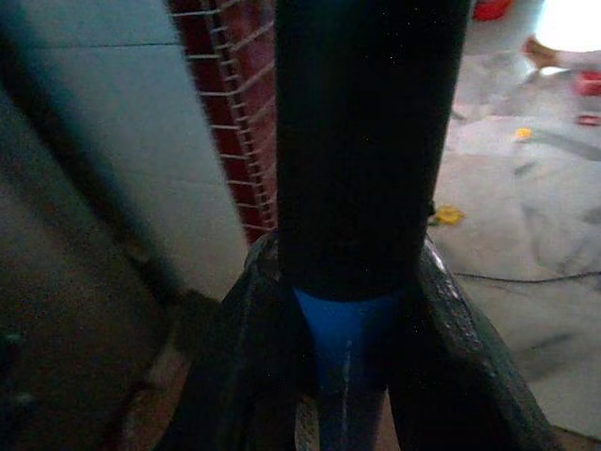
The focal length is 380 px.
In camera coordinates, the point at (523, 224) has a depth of 1.147 m.
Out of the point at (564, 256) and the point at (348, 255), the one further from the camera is the point at (564, 256).
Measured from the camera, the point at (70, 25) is 0.550 m away.
